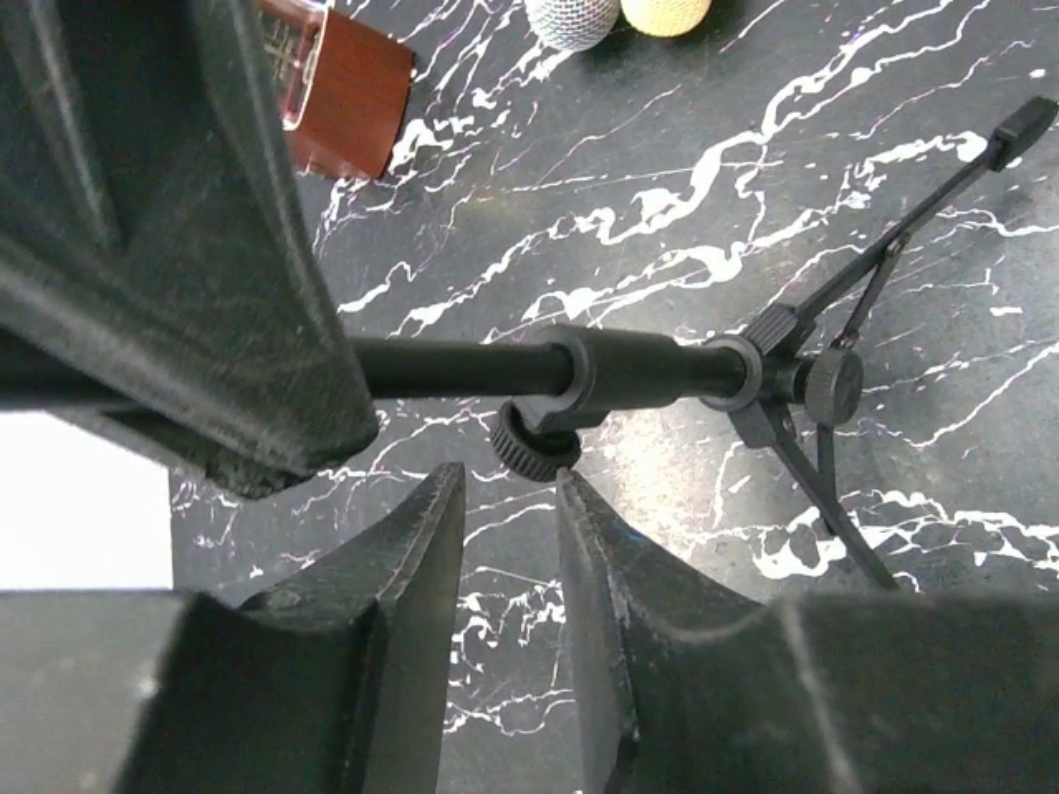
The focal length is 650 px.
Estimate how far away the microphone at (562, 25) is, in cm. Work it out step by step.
Physical span ≈ 4.2 cm
Endpoints: (530, 25), (613, 25)
Span in pixels = 613 − 530 = 83 px
Distance = focal length × physical span / span in pixels = 650 × 4.2 / 83 = 32.9 cm
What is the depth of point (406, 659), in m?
0.07
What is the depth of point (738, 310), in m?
0.29
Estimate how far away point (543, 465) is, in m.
0.15
